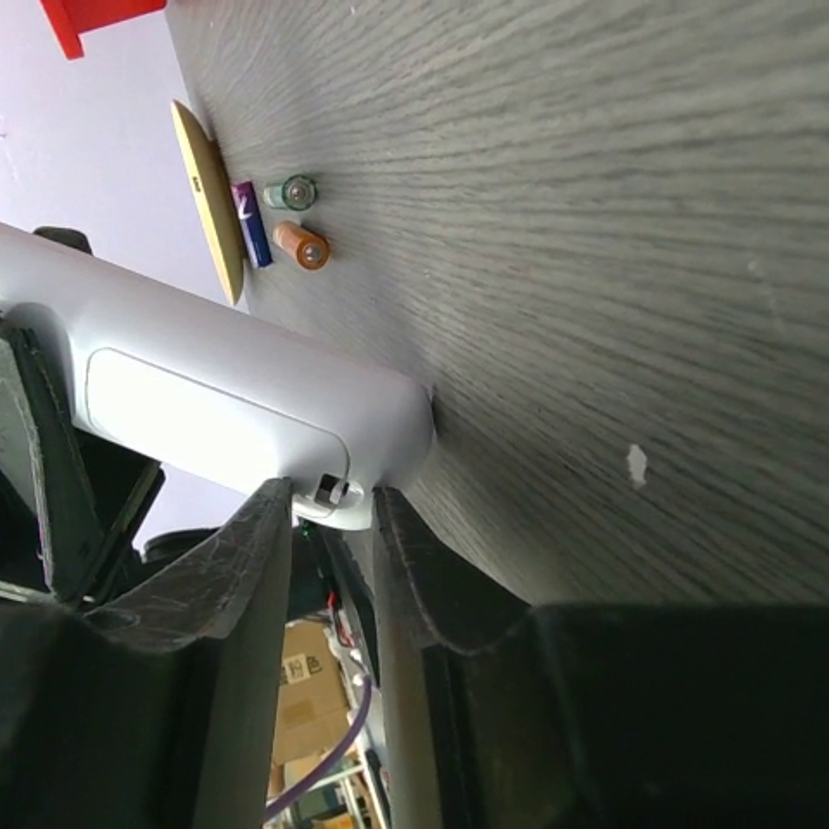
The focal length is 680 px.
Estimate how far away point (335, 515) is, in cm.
15.0
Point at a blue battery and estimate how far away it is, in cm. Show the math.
Pixel: (246, 202)
Opposite edges: (241, 184), (263, 267)
Apparent size = sqrt((263 - 241)^2 + (267 - 184)^2) = 86 px
Real size ≈ 4.2 cm
Distance = focal length * real size / apparent size = 680 * 4.2 / 86 = 33.2 cm
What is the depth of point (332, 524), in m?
0.154
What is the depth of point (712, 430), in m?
0.063
